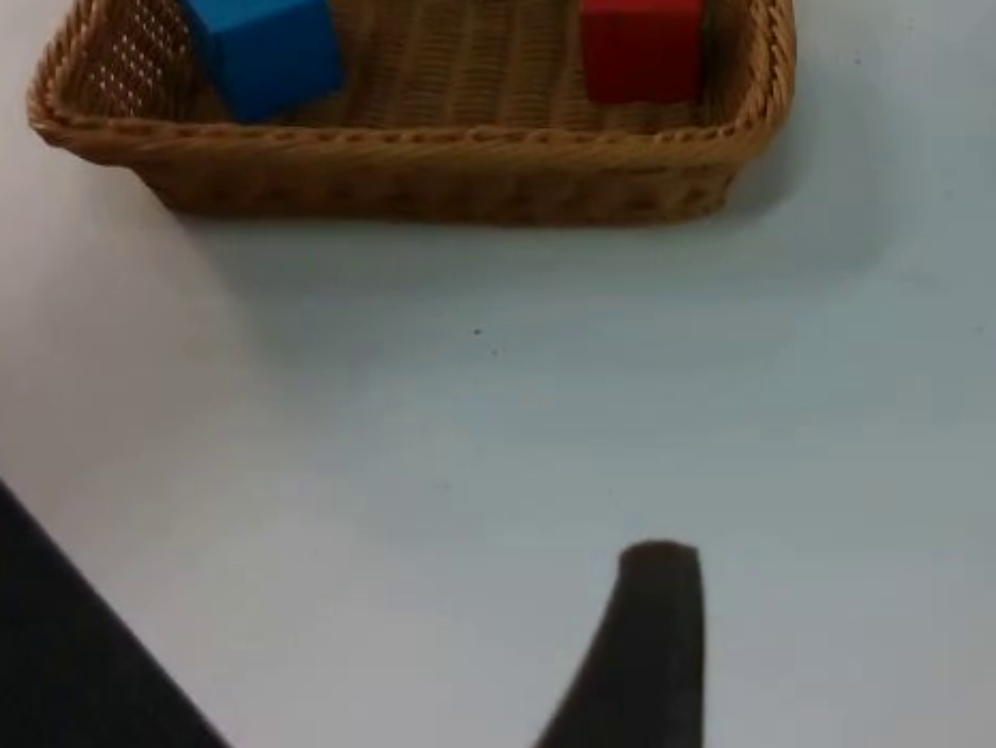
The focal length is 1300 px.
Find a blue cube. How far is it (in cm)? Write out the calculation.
Pixel: (260, 13)
Edge pixels: (198, 52), (329, 6)
Size in the image = sqrt((329 - 198)^2 + (52 - 6)^2) = 139 px
True size: about 5.8 cm
Distance = focal length * true size / size in the image = 1300 * 5.8 / 139 = 54.2 cm
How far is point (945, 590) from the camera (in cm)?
42.6
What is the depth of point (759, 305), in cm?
50.7
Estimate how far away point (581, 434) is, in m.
0.469
